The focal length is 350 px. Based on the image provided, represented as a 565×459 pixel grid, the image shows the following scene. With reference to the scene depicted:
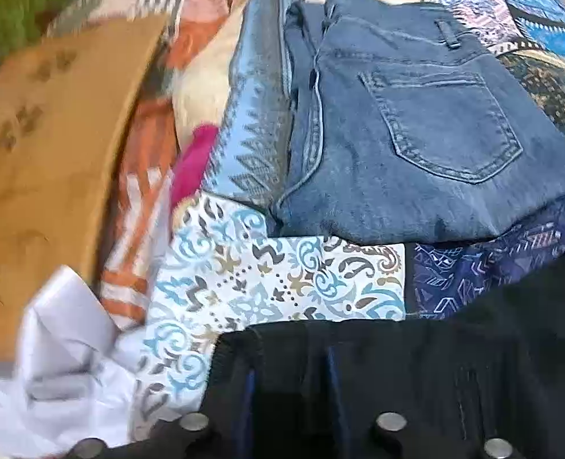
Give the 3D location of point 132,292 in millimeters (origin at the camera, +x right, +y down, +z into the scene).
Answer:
(-125, 50, 272)

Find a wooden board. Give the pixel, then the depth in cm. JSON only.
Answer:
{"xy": [22, 172], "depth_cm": 28.4}

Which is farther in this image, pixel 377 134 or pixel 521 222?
pixel 377 134

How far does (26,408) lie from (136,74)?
0.354 m

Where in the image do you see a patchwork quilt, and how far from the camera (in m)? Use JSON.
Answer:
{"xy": [279, 276], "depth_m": 0.160}

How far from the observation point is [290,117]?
0.264 m

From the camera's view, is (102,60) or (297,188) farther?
(102,60)

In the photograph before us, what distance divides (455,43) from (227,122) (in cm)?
26.0

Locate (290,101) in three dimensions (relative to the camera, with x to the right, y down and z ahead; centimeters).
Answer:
(0.6, -10.9, 28.6)

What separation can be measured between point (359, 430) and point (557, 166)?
0.764ft

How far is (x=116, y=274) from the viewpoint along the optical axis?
0.274 meters

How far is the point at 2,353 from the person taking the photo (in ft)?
0.649

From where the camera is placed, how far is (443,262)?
18.7cm

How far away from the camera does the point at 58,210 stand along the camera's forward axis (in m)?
0.259

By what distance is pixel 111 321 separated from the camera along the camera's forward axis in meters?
0.237

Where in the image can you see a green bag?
(6,11)

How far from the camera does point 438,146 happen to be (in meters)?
0.239

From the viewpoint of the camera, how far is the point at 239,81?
269 mm

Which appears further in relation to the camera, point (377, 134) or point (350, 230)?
point (377, 134)

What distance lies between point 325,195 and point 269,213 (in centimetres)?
3.2
